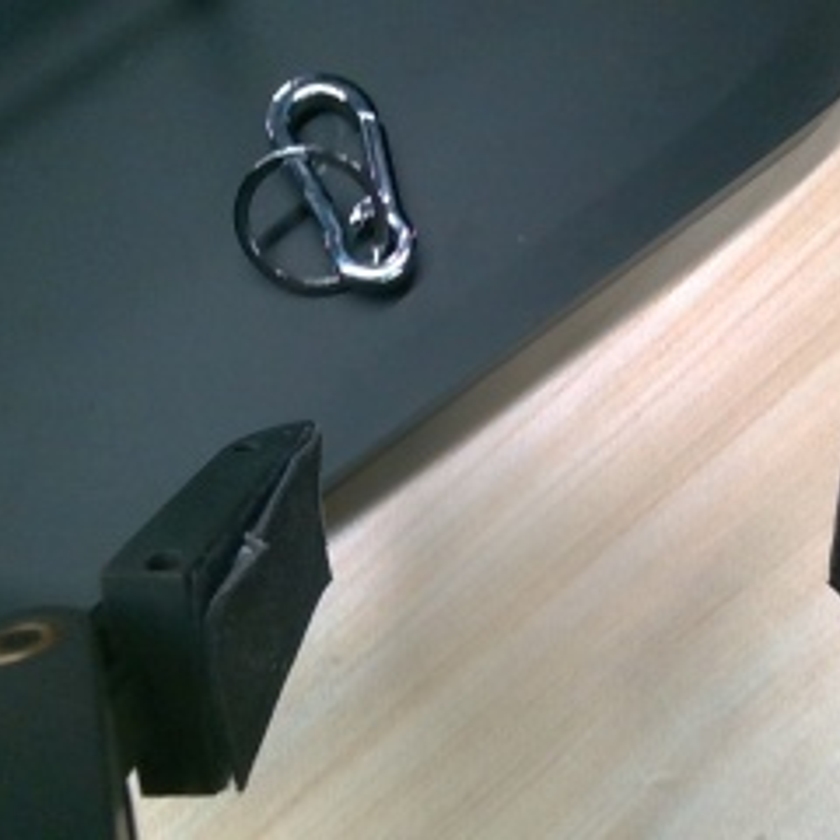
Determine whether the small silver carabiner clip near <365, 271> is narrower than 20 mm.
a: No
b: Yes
a
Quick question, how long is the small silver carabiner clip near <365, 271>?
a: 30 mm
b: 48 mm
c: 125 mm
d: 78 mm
b
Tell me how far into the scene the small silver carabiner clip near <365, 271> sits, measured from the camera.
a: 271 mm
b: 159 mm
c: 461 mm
b
